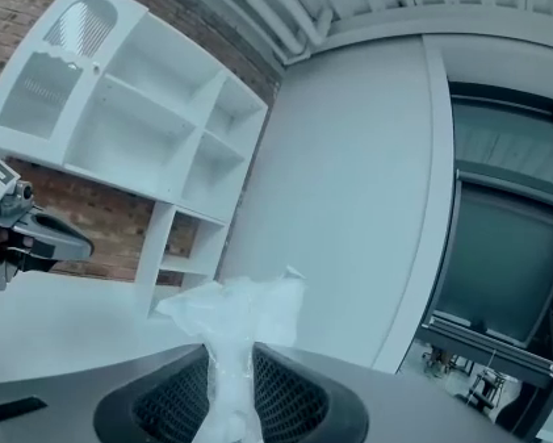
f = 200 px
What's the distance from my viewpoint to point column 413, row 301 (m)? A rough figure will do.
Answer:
Approx. 0.67 metres
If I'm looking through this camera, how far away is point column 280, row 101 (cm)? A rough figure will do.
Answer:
Approx. 137 centimetres
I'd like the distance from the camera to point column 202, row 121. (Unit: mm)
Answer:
Approx. 728 millimetres
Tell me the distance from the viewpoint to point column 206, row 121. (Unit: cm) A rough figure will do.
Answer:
Approx. 74 centimetres
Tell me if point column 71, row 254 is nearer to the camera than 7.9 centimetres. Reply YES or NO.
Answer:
NO
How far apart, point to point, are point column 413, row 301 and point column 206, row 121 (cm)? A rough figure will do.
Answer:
Approx. 105 centimetres
